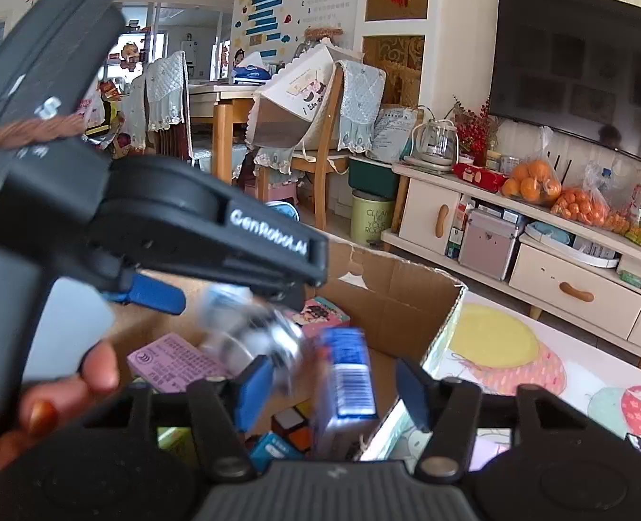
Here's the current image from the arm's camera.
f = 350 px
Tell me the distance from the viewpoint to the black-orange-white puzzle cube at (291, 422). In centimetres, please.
Relative to the camera, the black-orange-white puzzle cube at (291, 422) sits at a depth of 19.1 cm.
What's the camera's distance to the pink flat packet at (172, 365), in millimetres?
From where the picture was taken, the pink flat packet at (172, 365) is about 198 mm away.
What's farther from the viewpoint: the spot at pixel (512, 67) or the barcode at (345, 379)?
Given the spot at pixel (512, 67) and the barcode at (345, 379), the farther one from the lens is the spot at pixel (512, 67).
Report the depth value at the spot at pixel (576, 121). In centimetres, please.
Seen from the camera, the spot at pixel (576, 121) lies at a depth of 102.9 cm.
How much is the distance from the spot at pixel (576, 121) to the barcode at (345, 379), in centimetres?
The spot at pixel (576, 121) and the barcode at (345, 379) are 144.4 cm apart.
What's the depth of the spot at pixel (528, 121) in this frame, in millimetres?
The distance from the camera to the spot at pixel (528, 121) is 1176 mm.
